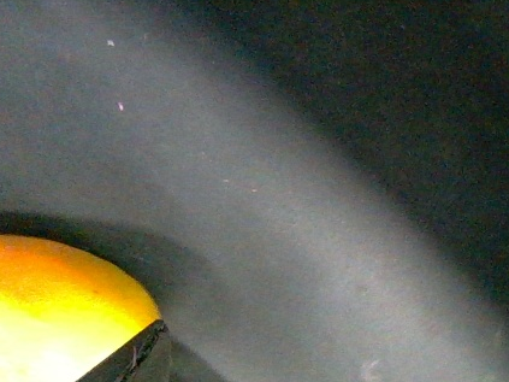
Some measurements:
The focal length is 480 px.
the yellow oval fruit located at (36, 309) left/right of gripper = left
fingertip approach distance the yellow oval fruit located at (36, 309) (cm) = 3.0
